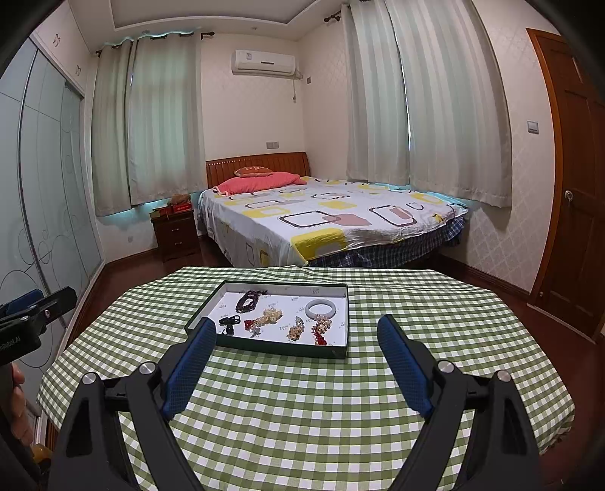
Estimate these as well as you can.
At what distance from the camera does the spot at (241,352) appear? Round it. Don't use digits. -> Forty-one centimetres.
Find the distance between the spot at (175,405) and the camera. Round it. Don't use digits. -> Six centimetres.
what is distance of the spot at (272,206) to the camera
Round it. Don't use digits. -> One hundred thirty-four centimetres.
